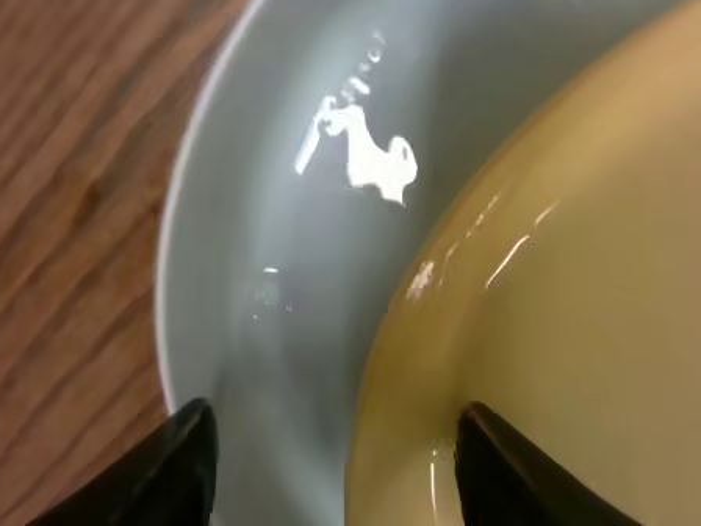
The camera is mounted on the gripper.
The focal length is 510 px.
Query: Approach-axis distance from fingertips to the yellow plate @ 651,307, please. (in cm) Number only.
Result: 0.7
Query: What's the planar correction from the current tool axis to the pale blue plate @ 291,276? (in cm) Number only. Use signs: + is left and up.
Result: (+0.9, +2.0)
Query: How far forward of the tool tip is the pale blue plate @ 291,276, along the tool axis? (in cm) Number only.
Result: 2.3
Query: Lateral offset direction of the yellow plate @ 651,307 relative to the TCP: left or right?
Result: right
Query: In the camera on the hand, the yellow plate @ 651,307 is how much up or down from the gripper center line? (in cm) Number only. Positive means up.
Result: +2.2
